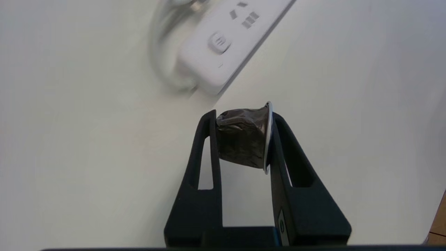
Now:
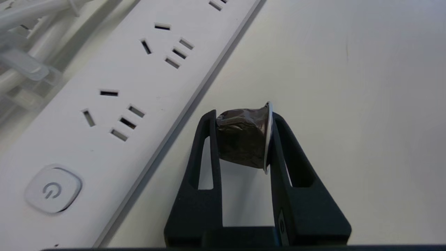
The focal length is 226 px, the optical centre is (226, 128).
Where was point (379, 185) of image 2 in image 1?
[380, 92]
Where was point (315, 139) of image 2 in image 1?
[342, 57]
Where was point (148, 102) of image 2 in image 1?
[259, 12]
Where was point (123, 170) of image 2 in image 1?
[247, 41]
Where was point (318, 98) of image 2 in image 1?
[347, 34]
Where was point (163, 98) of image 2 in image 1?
[266, 12]
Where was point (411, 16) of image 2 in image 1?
out of view
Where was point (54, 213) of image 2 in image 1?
[218, 52]
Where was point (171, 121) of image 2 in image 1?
[269, 24]
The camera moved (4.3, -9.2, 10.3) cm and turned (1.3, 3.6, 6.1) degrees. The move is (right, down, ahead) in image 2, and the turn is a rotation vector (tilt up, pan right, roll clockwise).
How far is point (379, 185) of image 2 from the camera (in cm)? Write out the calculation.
In image 1: (380, 92)
Lens distortion: small
Without the rotation = (380, 92) rotated by (-1.3, -3.6, -6.1) degrees = (355, 84)
Parallax in y = 84 - 185 = -101 px
Pixels from centre = 84 - 128 = -44 px
Depth = (focal length * move down - pixels from centre * move ahead) / parallax = (226 * (-9.2) - (-44) * 10.3) / (-101) = (-2079.2 - (-453.2)) / (-101) = -1626 / (-101) = 16.1 cm
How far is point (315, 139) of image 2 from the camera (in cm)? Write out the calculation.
In image 1: (342, 57)
Lens distortion: small
Without the rotation = (342, 57) rotated by (-1.3, -3.6, -6.1) degrees = (316, 54)
Parallax in y = 54 - 139 = -85 px
Pixels from centre = 54 - 128 = -74 px
Depth = (focal length * move down - pixels from centre * move ahead) / parallax = (226 * (-9.2) - (-74) * 10.3) / (-85) = (-2079.2 - (-762.2)) / (-85) = -1317 / (-85) = 15.5 cm
